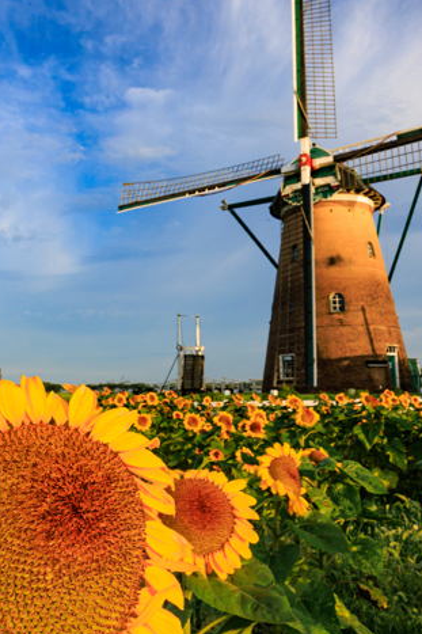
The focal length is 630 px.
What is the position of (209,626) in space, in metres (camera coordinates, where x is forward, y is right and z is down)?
(2.13, -0.01, 1.04)

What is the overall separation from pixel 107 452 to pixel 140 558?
0.63ft

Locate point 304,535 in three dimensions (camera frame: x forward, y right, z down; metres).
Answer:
(2.94, 0.43, 1.02)

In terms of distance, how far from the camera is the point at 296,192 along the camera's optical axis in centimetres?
2656

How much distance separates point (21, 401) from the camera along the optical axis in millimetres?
1168

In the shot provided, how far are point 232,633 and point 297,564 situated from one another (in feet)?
2.89

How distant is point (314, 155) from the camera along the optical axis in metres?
27.1

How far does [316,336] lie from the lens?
2477cm

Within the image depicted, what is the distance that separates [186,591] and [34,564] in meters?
1.31

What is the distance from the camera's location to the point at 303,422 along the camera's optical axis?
6501mm

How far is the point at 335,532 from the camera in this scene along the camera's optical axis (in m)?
3.03

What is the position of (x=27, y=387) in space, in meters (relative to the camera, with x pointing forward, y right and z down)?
(1.22, -0.36, 0.14)

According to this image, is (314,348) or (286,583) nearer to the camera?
(286,583)

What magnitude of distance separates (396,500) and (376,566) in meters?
4.13

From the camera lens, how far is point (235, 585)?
7.00ft

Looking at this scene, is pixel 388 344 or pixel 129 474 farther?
pixel 388 344

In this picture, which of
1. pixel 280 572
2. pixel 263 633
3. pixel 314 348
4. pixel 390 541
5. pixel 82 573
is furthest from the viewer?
pixel 314 348

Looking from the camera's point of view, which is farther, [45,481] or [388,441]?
[388,441]

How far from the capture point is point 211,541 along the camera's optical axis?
2098 mm

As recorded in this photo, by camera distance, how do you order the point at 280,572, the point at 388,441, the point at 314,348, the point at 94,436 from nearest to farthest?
1. the point at 94,436
2. the point at 280,572
3. the point at 388,441
4. the point at 314,348

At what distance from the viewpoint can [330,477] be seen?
16.0 ft

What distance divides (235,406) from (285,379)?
681 inches

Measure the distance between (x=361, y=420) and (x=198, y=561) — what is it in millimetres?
5993
